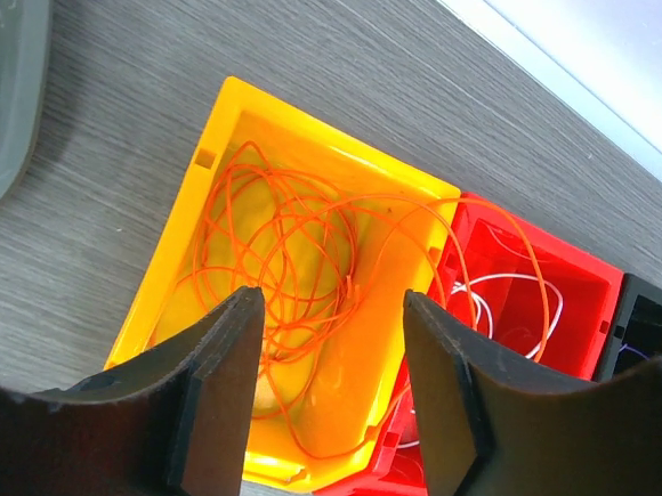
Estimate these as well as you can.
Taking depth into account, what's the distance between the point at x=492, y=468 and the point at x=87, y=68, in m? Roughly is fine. 0.26 m
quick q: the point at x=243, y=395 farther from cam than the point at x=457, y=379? yes
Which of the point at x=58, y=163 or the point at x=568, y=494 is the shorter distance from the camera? the point at x=568, y=494
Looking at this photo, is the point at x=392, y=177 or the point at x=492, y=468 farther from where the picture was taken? the point at x=392, y=177
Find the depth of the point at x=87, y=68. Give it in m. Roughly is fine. 0.23 m
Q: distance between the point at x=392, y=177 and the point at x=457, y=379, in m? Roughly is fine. 0.13 m
